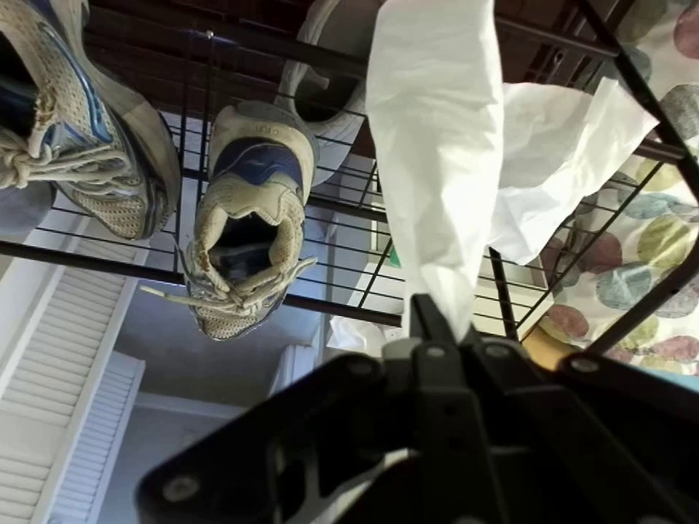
[request] Depth reading at the sneaker at pixel x=255, y=233? No need to be exact.
[reply] About 0.44 m.
[request] Let me know whether the napkin at pixel x=433, y=132 is farther from the camera than 0.4 m.
[reply] No.
[request] How far away from the viewer does point x=87, y=475 sit? No need to be exact.
[reply] About 2.30 m.
[request] What's the depth to point x=555, y=61? No need to be exact.
[reply] About 0.71 m.
[request] How much further away from here is point x=291, y=160 than point x=417, y=49? No need to be exact.
[reply] About 0.23 m.
[request] Compared with point x=676, y=303, is point x=461, y=351 farther from the camera?
[reply] No.
[request] What is the distance between the camera and point x=38, y=487? No need to be exact.
[reply] About 1.46 m.
